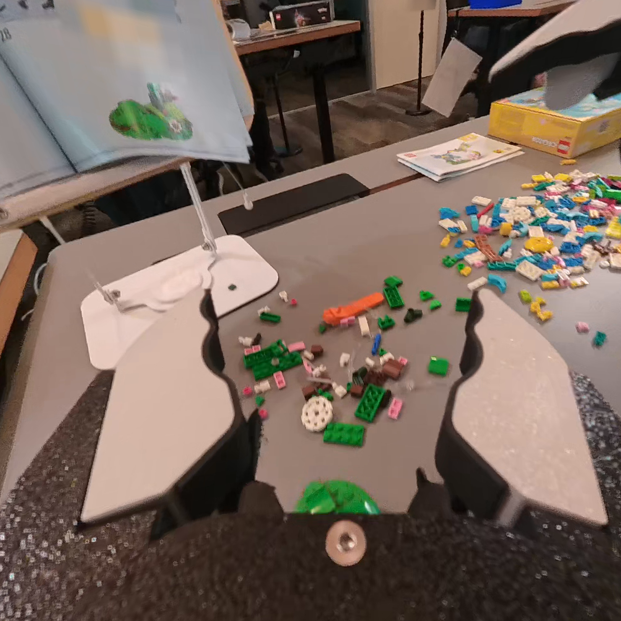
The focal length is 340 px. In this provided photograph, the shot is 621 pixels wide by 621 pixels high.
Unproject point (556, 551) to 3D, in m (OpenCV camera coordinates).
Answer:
(0.038, 0.037, 0.049)

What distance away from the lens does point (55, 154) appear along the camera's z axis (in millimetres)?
302

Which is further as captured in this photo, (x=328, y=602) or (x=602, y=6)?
(x=602, y=6)

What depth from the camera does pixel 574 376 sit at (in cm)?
7.8

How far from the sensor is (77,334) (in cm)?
43.2

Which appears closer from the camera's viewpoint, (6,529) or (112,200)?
(6,529)

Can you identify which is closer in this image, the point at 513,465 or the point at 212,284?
the point at 513,465

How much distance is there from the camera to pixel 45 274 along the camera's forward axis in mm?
549

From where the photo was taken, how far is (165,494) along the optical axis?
0.062 metres

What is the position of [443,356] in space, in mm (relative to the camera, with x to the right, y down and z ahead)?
(130, 44, 313)

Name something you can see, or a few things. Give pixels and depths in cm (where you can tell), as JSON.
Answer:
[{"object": "yellow box", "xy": [549, 123], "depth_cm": 55.3}, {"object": "open instruction book", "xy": [92, 80]}]

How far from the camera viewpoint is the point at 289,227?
0.536m

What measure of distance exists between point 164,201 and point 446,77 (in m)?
2.225

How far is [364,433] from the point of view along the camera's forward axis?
275mm

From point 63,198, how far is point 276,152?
2.812 m

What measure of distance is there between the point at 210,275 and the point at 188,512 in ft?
1.369

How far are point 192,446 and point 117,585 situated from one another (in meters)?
0.023

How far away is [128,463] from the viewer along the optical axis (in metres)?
0.067
